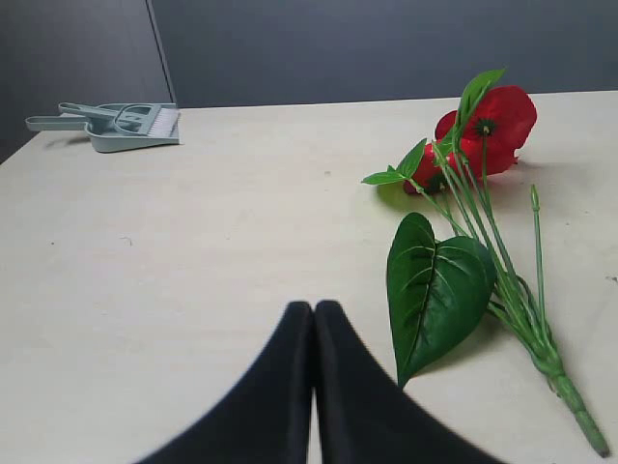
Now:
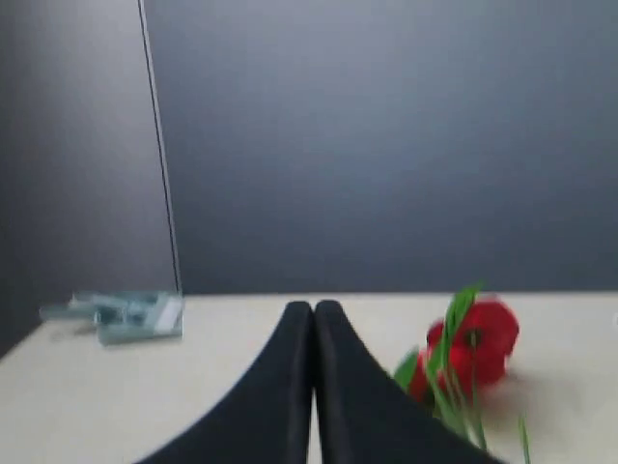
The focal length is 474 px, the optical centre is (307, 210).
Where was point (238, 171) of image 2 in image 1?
out of view
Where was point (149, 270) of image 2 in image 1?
[140, 87]
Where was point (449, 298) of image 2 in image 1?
[460, 96]
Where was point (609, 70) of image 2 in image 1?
out of view
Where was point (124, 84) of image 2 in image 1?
out of view
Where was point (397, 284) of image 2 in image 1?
[403, 93]
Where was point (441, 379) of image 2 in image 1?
[452, 159]
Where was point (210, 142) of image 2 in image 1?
out of view
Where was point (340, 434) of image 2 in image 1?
on the gripper
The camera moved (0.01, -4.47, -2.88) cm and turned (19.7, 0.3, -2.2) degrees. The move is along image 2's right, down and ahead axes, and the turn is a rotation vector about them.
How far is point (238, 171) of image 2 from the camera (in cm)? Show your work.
Same point in image 1: out of view, so can't triangulate
Depth ≈ 88.4 cm
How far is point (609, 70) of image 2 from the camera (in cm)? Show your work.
Same point in image 1: out of view, so can't triangulate
Depth ≈ 78.1 cm
